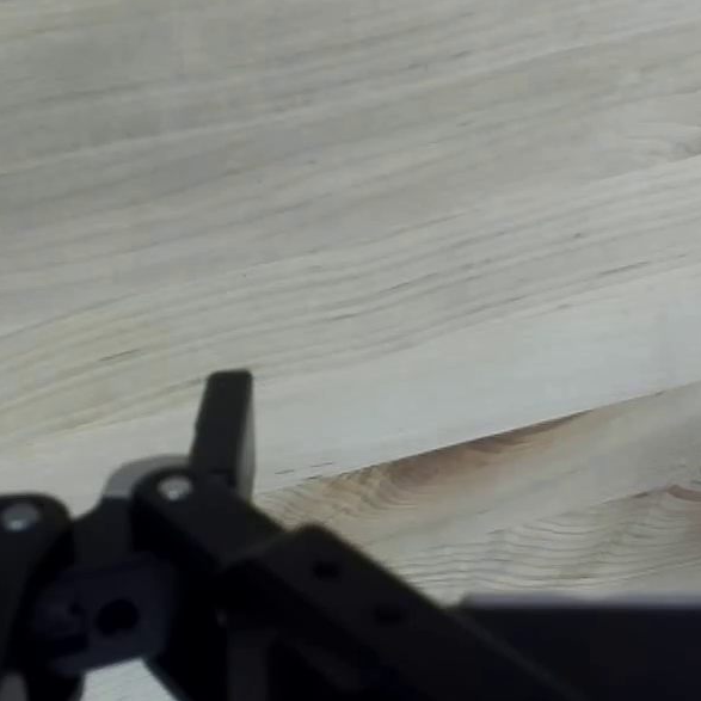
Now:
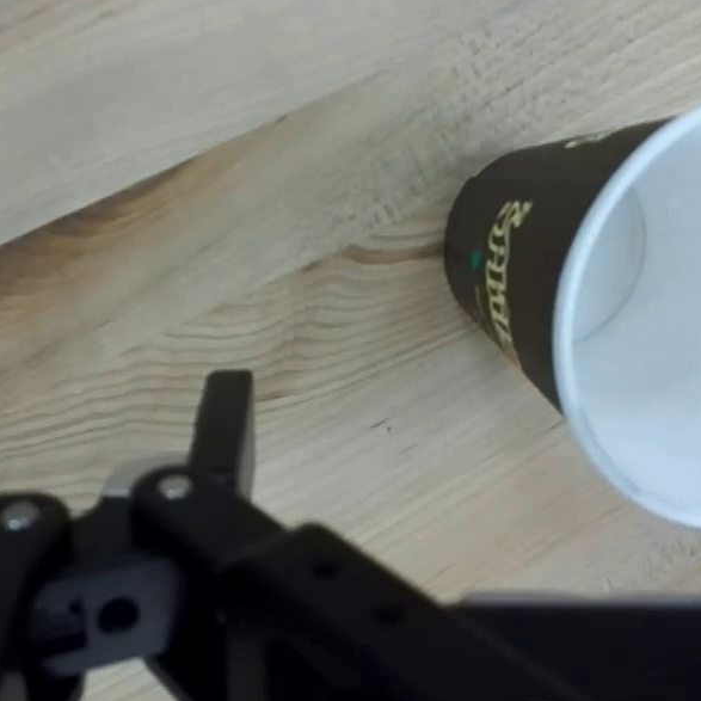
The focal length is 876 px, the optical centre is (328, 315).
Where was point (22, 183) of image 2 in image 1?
[461, 411]
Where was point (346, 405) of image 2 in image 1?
[630, 590]
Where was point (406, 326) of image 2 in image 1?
[693, 544]
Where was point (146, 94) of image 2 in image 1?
[569, 364]
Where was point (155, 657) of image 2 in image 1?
on the gripper
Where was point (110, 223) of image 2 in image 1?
[512, 447]
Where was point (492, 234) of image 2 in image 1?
out of view
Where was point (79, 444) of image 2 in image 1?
[436, 588]
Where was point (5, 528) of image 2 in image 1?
on the gripper
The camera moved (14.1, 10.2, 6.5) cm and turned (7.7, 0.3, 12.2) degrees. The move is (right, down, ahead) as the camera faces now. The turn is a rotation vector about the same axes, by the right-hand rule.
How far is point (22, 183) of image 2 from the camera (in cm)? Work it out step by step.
In image 1: (461, 411)
Lens distortion: small
Corrected for the turn = (461, 411) rotated by (-7.7, -0.3, -12.2) degrees = (490, 501)
Parallax in x = 490 − 22 = 468 px
Pixels from centre = 490 − 328 = 162 px
Depth = (focal length × move right − pixels from centre × move ahead) ÷ parallax = (876 × 14.1 − 162 × 6.5) ÷ 468 = (12351.6 − 1053) ÷ 468 = 11298.6 ÷ 468 = 24.1 cm
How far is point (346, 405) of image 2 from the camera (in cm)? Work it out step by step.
In image 1: (630, 590)
Lens distortion: small
Corrected for the turn = (630, 590) rotated by (-7.7, -0.3, -12.2) degrees = (706, 649)
Parallax in x = 706 − 346 = 360 px
Pixels from centre = 706 − 328 = 378 px
Depth = (focal length × move right − pixels from centre × move ahead) ÷ parallax = (876 × 14.1 − 378 × 6.5) ÷ 360 = (12351.6 − 2457) ÷ 360 = 9894.6 ÷ 360 = 27.5 cm
